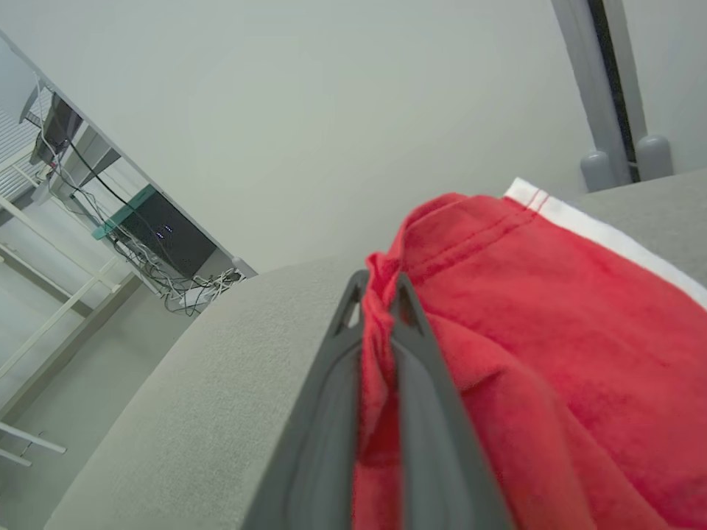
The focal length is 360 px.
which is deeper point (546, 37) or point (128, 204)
point (128, 204)
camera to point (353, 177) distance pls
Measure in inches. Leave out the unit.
28.5
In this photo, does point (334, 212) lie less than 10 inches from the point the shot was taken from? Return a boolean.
False
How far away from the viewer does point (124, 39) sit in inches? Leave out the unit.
27.7
